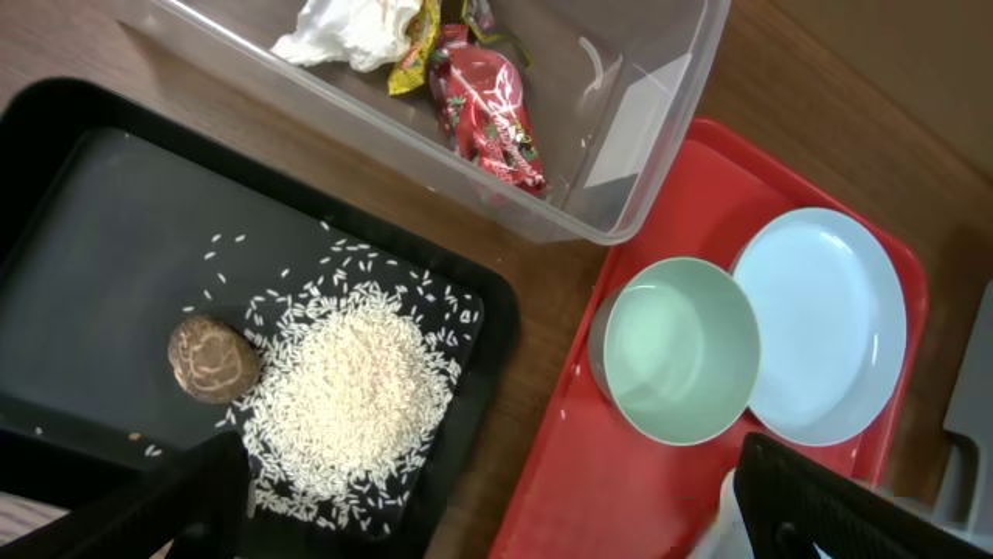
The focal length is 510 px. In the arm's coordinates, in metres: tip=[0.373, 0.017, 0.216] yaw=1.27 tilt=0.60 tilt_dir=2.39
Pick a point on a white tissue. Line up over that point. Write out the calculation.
White tissue: at (349, 30)
Where the gripper would land: (392, 362)
Error right in the picture: about -0.031 m
Error up in the picture: about 0.191 m
Picture right, in the arm's axes = (cos(yaw), sin(yaw)) = (cos(1.27), sin(1.27)) = (0.296, 0.955)
Picture up, in the arm's axes = (-sin(yaw), cos(yaw)) = (-0.955, 0.296)
Move = error right * picture right + error up * picture up = -0.031 * (0.296, 0.955) + 0.191 * (-0.955, 0.296) = (-0.192, 0.027) m
New position = tip + move = (0.373, 0.017) + (-0.192, 0.027) = (0.181, 0.044) m
Distance to move = sqrt((-0.192)^2 + 0.027^2) = 0.194 m
Lined up before moving (within 0.02 m)? 0.194 >= 0.02, so no
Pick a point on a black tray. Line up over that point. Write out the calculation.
Black tray: at (104, 241)
Where the gripper would land: (392, 362)
Error right in the picture: about -0.155 m
Error up in the picture: about 0.066 m
Picture right, in the arm's axes = (cos(yaw), sin(yaw)) = (cos(1.27), sin(1.27)) = (0.296, 0.955)
Picture up, in the arm's axes = (-sin(yaw), cos(yaw)) = (-0.955, 0.296)
Move = error right * picture right + error up * picture up = -0.155 * (0.296, 0.955) + 0.066 * (-0.955, 0.296) = (-0.109, -0.128) m
New position = tip + move = (0.373, 0.017) + (-0.109, -0.128) = (0.264, -0.111) m
Distance to move = sqrt((-0.109)^2 + (-0.128)^2) = 0.168 m
Lined up before moving (within 0.02 m)? 0.168 >= 0.02, so no
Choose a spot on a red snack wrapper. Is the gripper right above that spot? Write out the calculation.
Red snack wrapper: at (477, 87)
Where the gripper would land: (392, 362)
Error right in the picture: about 0.043 m
Error up in the picture: about 0.164 m
Picture right, in the arm's axes = (cos(yaw), sin(yaw)) = (cos(1.27), sin(1.27)) = (0.296, 0.955)
Picture up, in the arm's axes = (-sin(yaw), cos(yaw)) = (-0.955, 0.296)
Move = error right * picture right + error up * picture up = 0.043 * (0.296, 0.955) + 0.164 * (-0.955, 0.296) = (-0.144, 0.090) m
New position = tip + move = (0.373, 0.017) + (-0.144, 0.090) = (0.229, 0.107) m
Distance to move = sqrt((-0.144)^2 + 0.090^2) = 0.170 m
Lined up (within 0.02 m)? 0.170 >= 0.02, so no
